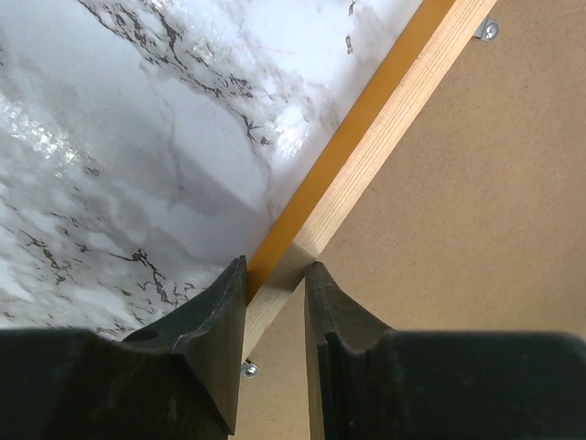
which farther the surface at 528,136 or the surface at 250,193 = surface at 528,136
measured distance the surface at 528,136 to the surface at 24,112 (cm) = 20.5
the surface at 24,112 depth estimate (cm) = 10.9
